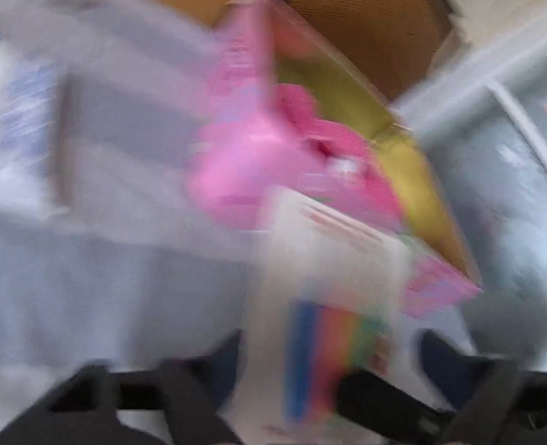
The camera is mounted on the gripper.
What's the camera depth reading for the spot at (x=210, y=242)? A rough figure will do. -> 22 cm
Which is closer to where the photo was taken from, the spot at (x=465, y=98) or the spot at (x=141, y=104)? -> the spot at (x=141, y=104)
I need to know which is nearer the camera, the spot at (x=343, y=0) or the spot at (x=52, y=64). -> the spot at (x=52, y=64)
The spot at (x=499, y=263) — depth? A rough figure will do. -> 53 cm
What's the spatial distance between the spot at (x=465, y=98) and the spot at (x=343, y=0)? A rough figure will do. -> 31 cm
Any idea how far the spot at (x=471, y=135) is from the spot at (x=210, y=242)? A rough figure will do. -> 56 cm
